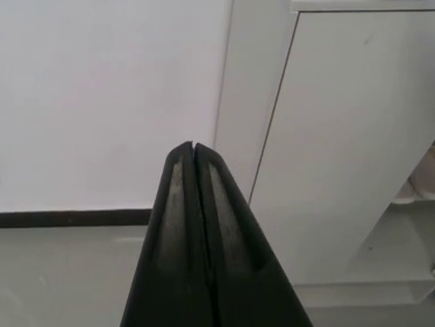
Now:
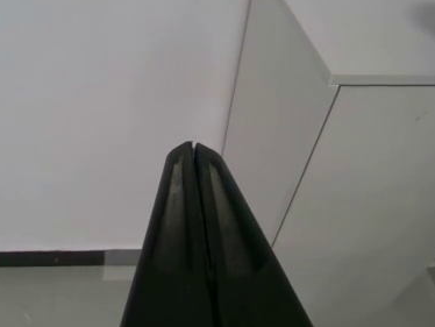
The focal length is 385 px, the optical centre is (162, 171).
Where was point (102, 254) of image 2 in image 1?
[112, 213]
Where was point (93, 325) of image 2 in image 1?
[105, 275]
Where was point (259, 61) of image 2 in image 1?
[245, 13]
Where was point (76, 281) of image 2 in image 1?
[88, 238]
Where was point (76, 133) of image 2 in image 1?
[88, 92]
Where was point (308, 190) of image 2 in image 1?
[283, 108]
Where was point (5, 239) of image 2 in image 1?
[23, 198]
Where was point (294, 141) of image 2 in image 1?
[271, 68]
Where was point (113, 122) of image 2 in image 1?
[121, 81]
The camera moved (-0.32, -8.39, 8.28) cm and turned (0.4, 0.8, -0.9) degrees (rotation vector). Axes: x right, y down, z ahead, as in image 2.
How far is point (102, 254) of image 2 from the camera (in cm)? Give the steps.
In image 1: (112, 213)
Lens distortion: small
Corrected for the turn = (112, 213) rotated by (-0.4, -0.8, 0.9) degrees = (106, 215)
Shift in y = 215 − 254 = -39 px
Pixels from centre = 215 − 171 = 44 px
Depth = (focal length × move down − pixels from centre × move ahead) / shift = (385 × (-8.39) − 44 × 8.28) / (-39) = (-3230.15 − 364.32) / (-39) = -3594.47 / (-39) = 92.2 cm
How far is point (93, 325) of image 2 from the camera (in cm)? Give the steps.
In image 1: (105, 275)
Lens distortion: small
Corrected for the turn = (105, 275) rotated by (-0.4, -0.8, 0.9) degrees = (98, 277)
Shift in y = 277 − 325 = -48 px
Pixels from centre = 277 − 171 = 106 px
Depth = (focal length × move down − pixels from centre × move ahead) / shift = (385 × (-8.39) − 106 × 8.28) / (-48) = (-3230.15 − 877.68) / (-48) = -4107.83 / (-48) = 85.6 cm
